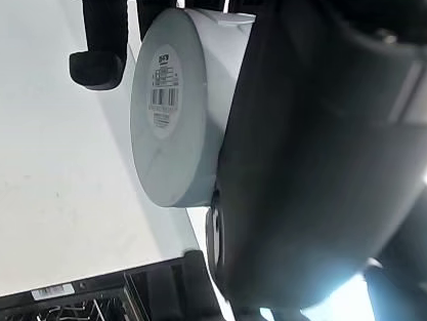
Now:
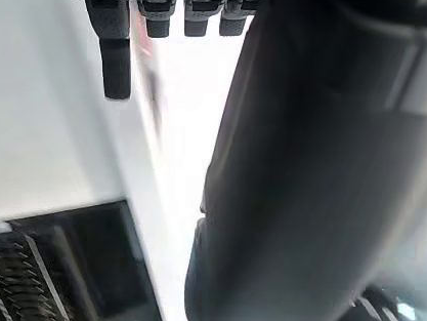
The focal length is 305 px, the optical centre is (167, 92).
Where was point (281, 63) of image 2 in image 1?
on the gripper
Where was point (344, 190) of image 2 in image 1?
on the gripper
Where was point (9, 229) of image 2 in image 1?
[73, 291]
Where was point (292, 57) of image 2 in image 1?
on the gripper
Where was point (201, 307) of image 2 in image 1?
on the gripper
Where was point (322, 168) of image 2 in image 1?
on the gripper
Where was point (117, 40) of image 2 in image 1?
moved
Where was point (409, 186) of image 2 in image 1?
on the gripper
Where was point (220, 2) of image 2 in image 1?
on the gripper
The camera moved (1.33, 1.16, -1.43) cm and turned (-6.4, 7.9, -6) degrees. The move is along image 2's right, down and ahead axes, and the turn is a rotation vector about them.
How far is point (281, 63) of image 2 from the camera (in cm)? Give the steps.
Match in image 1: it moves with the camera, so can't triangulate
Depth by eye: about 5.4 cm
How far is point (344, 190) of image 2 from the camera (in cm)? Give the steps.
Match in image 1: it moves with the camera, so can't triangulate
Depth by eye: about 5.5 cm
